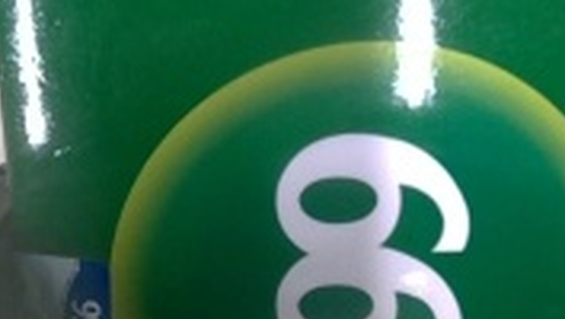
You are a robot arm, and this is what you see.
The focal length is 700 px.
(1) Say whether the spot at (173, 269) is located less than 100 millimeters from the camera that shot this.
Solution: Yep.
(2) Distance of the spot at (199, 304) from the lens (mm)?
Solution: 76 millimeters.
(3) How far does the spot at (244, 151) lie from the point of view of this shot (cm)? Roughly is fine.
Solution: 7 centimeters.
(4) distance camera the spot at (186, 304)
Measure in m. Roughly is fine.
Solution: 0.08 meters.
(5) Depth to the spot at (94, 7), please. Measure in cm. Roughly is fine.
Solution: 7 centimeters.
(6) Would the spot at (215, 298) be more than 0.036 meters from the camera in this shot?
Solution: Yep.
